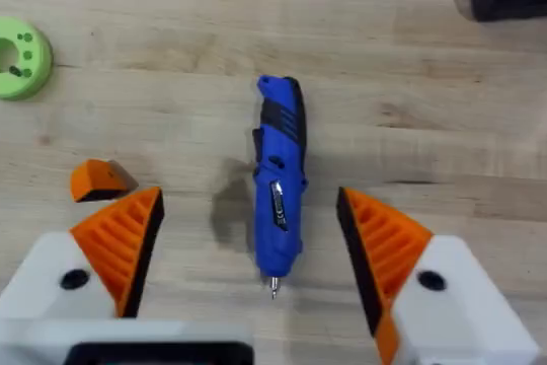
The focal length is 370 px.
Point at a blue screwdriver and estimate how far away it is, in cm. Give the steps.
Pixel: (281, 133)
Edges: (278, 77), (282, 276)
Size in pixels = √((282 - 278)² + (276 - 77)²) = 199 px
Actual size ≈ 20.1 cm
Distance = focal length · actual size / size in pixels = 370 · 20.1 / 199 = 37.4 cm
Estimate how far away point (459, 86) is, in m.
0.408
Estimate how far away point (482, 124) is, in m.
0.407
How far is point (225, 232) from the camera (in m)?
0.408
